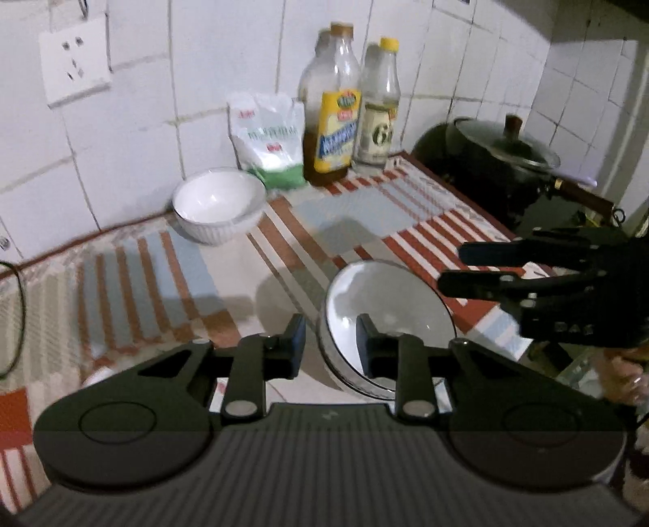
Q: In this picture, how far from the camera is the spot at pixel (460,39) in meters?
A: 0.495
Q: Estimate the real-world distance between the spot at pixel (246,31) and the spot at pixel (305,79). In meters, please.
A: 0.119
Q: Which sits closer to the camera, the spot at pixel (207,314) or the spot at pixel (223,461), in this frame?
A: spot at pixel (223,461)
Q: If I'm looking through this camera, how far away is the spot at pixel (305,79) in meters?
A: 0.392
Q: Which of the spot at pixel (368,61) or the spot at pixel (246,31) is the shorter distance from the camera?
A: spot at pixel (246,31)
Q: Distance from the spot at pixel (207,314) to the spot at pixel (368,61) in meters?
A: 0.443
